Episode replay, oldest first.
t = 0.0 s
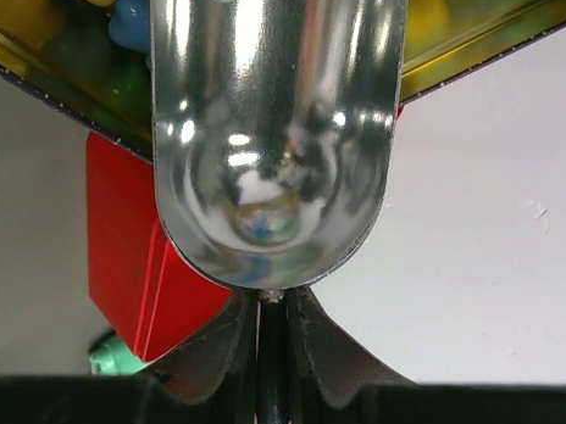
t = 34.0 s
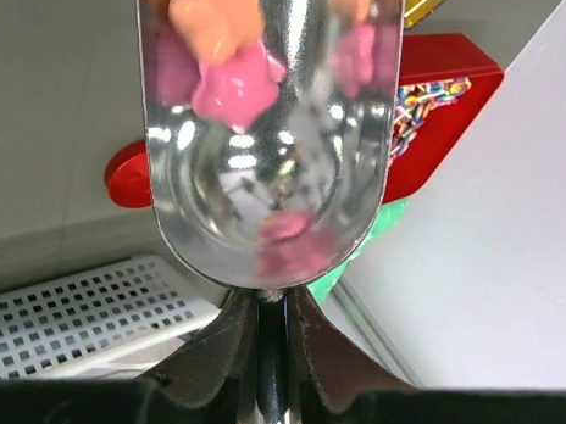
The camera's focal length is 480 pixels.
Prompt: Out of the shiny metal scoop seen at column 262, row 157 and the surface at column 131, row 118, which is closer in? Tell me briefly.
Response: Closer: the shiny metal scoop seen at column 262, row 157

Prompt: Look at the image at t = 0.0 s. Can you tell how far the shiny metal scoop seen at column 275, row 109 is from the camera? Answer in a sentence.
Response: It's 4.5 in away.

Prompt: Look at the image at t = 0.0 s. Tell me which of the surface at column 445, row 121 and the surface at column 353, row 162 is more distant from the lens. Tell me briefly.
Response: The surface at column 445, row 121, I'd say.

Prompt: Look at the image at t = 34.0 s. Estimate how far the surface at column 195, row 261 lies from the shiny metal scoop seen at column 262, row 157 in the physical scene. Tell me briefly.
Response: Somewhere around 1.2 in.

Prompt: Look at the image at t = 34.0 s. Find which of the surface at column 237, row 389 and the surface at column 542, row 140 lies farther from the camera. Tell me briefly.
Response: Farther: the surface at column 542, row 140

